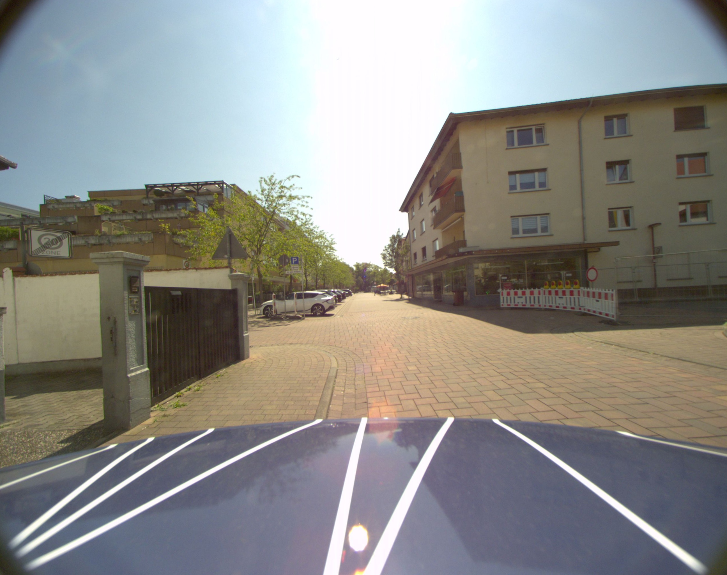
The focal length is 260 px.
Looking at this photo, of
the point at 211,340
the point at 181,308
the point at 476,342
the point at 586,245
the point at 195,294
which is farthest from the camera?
the point at 586,245

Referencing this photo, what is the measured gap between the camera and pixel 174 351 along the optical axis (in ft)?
12.1

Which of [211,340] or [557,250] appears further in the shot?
[557,250]

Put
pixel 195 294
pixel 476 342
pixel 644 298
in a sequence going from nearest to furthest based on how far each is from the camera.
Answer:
pixel 195 294
pixel 476 342
pixel 644 298

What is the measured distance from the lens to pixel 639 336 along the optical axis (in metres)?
6.53

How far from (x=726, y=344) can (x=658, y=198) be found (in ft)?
51.0

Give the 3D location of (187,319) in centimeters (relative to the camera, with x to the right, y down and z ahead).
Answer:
(-280, 45, 403)

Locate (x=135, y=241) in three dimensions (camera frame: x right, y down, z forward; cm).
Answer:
(-1499, -321, 1670)

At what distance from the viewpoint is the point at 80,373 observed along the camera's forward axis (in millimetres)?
5321

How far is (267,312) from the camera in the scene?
15.4 m

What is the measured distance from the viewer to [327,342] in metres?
8.01

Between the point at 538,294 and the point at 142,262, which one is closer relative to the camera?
the point at 538,294

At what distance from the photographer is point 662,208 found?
50.0ft

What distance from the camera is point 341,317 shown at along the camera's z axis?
15.9 m

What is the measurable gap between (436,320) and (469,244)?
25.0 feet

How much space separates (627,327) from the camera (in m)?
7.76

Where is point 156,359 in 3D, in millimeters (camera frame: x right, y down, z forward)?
(-2759, 913, 3372)

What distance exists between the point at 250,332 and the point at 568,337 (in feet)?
36.3

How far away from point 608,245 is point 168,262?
26.8 meters

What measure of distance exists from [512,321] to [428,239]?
53.1ft

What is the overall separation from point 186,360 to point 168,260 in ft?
55.8

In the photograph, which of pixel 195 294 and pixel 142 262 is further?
pixel 142 262

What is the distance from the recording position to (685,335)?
20.7ft
